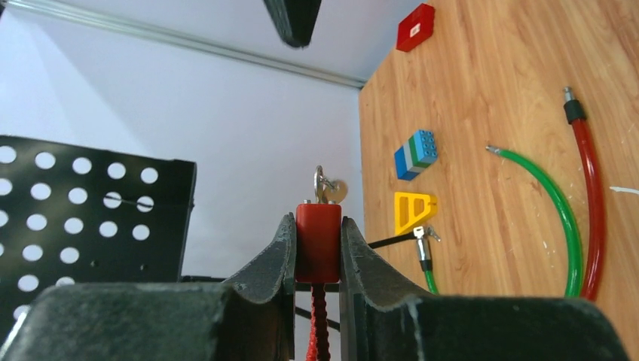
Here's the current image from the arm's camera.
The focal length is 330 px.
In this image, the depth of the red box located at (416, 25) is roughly 71.7 cm.
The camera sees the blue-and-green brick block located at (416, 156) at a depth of 63.5 cm.
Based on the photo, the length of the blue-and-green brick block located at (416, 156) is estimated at 10.7 cm.
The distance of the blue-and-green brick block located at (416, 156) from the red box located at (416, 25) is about 30.8 cm.
